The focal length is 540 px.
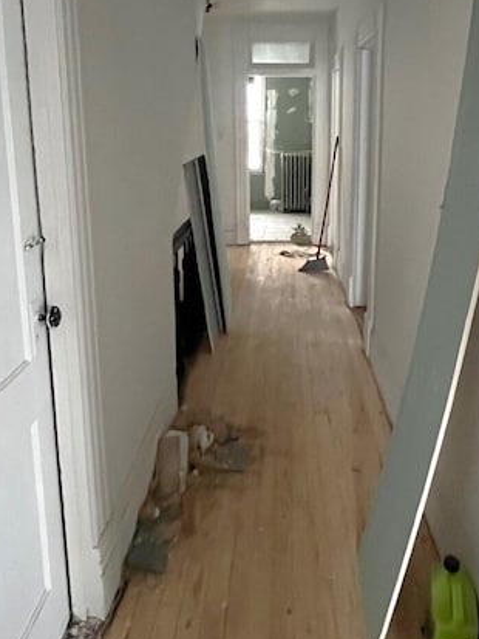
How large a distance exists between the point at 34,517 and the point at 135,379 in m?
0.71

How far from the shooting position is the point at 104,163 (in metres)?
1.72

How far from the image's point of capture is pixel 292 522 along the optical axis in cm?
228

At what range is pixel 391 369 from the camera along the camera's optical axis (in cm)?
285

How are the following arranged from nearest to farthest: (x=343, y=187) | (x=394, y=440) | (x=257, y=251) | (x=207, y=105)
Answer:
(x=394, y=440) < (x=207, y=105) < (x=343, y=187) < (x=257, y=251)

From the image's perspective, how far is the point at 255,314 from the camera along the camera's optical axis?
4371 mm

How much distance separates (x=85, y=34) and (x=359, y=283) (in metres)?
3.25

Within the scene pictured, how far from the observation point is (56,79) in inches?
52.4

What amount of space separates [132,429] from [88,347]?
24.8 inches

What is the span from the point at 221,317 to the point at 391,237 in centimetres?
153

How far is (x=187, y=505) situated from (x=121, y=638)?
0.59 m

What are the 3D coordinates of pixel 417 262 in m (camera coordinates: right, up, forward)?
(0.77, 0.26, 2.24)

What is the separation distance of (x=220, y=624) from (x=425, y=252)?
4.75 ft

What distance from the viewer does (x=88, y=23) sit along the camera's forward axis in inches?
59.0

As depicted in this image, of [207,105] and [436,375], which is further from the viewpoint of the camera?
[207,105]

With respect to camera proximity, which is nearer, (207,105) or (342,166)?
(207,105)

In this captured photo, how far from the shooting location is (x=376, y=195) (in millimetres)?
3301

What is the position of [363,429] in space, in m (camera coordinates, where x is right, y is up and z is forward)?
(0.64, -0.51, 2.83)

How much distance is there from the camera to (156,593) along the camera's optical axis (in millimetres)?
2005

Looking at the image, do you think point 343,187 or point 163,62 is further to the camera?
point 343,187

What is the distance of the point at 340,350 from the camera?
372 cm

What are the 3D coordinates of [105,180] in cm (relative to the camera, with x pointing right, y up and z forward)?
(-43, 47, 174)

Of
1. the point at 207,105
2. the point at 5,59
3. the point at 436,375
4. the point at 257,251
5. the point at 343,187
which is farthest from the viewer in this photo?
the point at 257,251
